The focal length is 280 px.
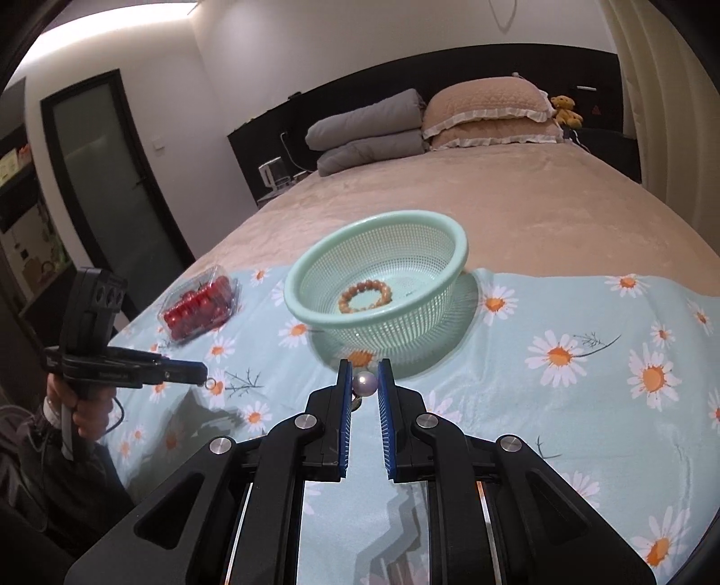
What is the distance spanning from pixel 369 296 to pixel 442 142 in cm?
116.2

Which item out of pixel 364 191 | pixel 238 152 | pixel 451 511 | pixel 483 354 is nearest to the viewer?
pixel 451 511

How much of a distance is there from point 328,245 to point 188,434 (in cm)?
30.7

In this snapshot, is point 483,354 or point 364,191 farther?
point 364,191

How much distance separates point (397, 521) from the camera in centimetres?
14.5

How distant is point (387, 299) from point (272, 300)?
0.625 ft

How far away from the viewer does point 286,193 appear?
1.286 metres

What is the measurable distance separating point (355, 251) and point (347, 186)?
63.7cm

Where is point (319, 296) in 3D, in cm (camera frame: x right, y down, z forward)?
(-5.2, -0.5, 35.8)

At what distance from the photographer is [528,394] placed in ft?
0.609

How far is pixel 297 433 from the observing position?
0.072 metres

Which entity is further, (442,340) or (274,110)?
(274,110)

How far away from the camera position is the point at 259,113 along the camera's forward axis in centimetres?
175.0

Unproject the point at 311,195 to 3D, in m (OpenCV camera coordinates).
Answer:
(-0.190, -0.414, 1.036)

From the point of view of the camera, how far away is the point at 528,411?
0.176 meters

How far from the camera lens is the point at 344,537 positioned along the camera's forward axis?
0.468 feet

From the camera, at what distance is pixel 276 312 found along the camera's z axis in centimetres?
39.9

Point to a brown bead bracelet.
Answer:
[366,295]
